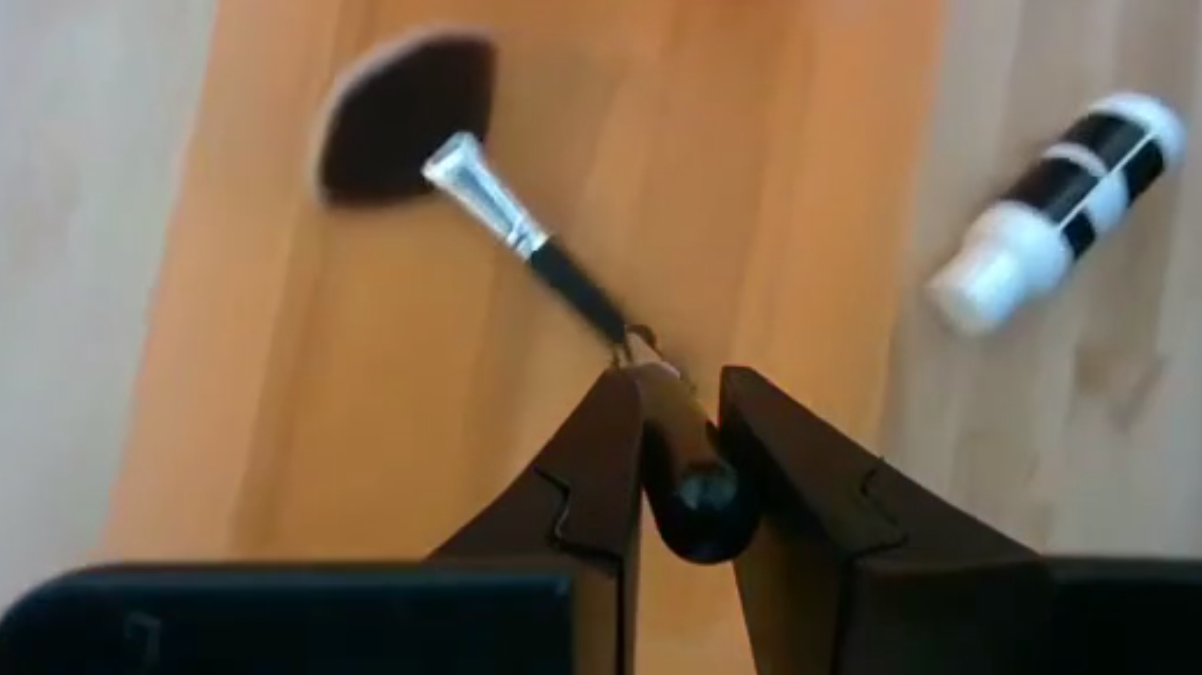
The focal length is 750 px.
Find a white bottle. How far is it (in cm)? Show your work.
Pixel: (1073, 198)
Opposite edges: (948, 321), (1163, 106)
Apparent size = √((1163 - 948)² + (321 - 106)²) = 304 px
True size ≈ 10.5 cm
Depth = focal length × true size / apparent size = 750 × 10.5 / 304 = 25.9 cm
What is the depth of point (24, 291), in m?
0.231
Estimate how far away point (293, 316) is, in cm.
24.2
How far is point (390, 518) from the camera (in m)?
0.246
